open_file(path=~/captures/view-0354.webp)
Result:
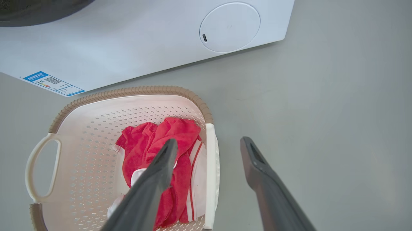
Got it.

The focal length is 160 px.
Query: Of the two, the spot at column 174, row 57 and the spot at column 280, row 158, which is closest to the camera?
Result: spot at column 280, row 158
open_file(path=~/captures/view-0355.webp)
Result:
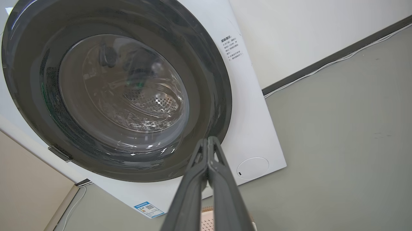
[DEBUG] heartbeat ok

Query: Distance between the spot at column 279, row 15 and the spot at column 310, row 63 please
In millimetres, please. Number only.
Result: 283
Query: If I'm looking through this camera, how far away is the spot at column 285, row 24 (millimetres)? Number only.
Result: 643
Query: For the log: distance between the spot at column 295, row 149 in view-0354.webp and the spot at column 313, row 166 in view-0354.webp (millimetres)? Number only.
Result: 42
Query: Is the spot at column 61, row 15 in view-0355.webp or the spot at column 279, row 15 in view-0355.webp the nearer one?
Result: spot at column 61, row 15 in view-0355.webp
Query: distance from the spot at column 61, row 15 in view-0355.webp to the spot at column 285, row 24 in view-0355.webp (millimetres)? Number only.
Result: 722
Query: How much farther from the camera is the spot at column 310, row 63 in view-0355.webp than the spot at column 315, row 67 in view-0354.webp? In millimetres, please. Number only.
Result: 416
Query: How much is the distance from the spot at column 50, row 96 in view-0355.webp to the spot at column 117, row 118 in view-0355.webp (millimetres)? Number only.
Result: 152
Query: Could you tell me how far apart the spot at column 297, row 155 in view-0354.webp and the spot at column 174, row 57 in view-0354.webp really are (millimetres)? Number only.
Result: 328
